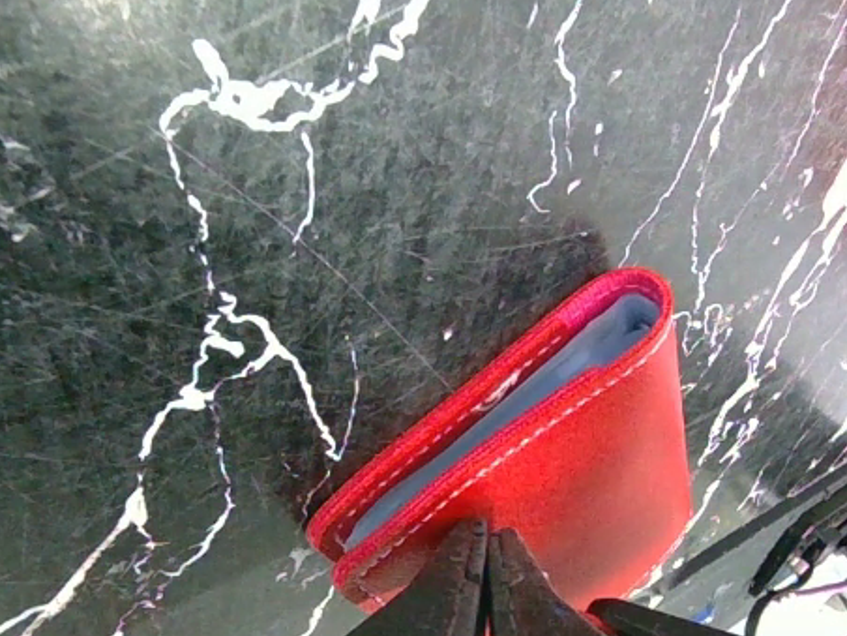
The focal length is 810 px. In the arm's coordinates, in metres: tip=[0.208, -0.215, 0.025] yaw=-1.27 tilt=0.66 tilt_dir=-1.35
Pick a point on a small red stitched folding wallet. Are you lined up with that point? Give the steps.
Small red stitched folding wallet: pixel (546, 454)
Going straight down, the gripper lands at: (436, 483)
Error right in the picture ≈ 0.014 m
Error up in the picture ≈ 0.015 m
Picture right, in the arm's axes = (cos(yaw), sin(yaw)) = (cos(-1.27), sin(-1.27)) = (0.296, -0.955)
Picture up, in the arm's axes = (-sin(yaw), cos(yaw)) = (0.955, 0.296)
Move = error right × picture right + error up × picture up = 0.014 × (0.296, -0.955) + 0.015 × (0.955, 0.296) = (0.018, -0.009) m
Goal = tip + move = (0.208, -0.215) + (0.018, -0.009) = (0.226, -0.224) m
Distance to move = √(0.018² + (-0.009)²) = 0.02012 m
Lined up (within 0.02 m)? 0.02012 ≥ 0.02, so no
